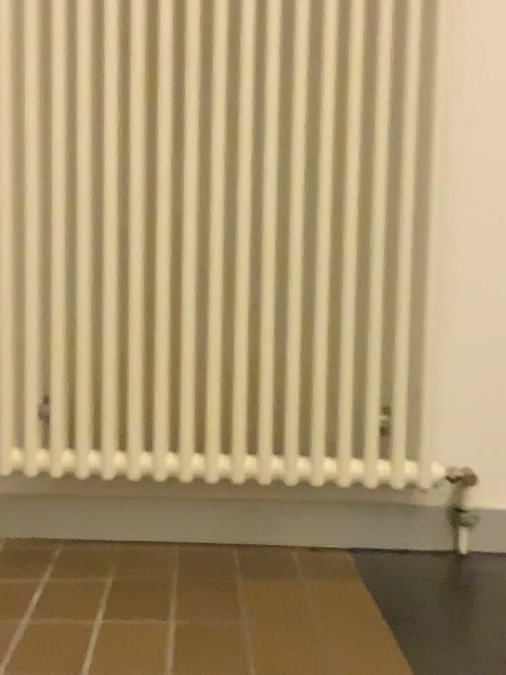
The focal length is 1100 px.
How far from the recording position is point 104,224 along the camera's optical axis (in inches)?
75.3

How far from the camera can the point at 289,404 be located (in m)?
1.94

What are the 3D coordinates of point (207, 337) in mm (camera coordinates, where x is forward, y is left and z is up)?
(1951, 81, -1)

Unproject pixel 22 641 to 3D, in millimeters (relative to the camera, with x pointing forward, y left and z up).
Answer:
(1452, 306, -403)

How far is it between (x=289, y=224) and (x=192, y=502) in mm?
535

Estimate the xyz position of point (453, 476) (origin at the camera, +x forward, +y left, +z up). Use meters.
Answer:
(1.88, -0.34, -0.24)

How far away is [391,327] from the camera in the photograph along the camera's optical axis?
1.90 m

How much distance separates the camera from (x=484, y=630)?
1.56 meters

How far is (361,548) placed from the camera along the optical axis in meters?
1.93

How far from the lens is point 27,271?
193 cm

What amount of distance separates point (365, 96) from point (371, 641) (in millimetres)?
899

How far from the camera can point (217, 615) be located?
5.21 ft

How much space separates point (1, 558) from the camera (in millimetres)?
1866

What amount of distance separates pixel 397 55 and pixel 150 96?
42 centimetres

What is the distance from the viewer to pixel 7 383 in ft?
6.39
